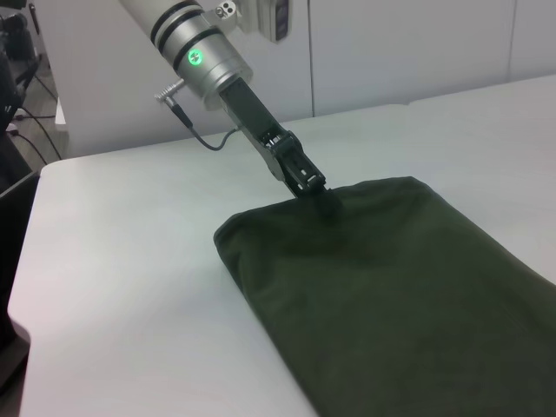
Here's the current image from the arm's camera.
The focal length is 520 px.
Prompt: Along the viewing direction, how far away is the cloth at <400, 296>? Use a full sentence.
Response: The estimated depth of the cloth at <400, 296> from the camera is 43 cm.

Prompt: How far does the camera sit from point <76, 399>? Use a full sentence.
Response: The range from the camera to point <76, 399> is 37 cm.

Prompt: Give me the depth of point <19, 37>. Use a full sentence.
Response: Along the camera's viewing axis, point <19, 37> is 170 cm out.

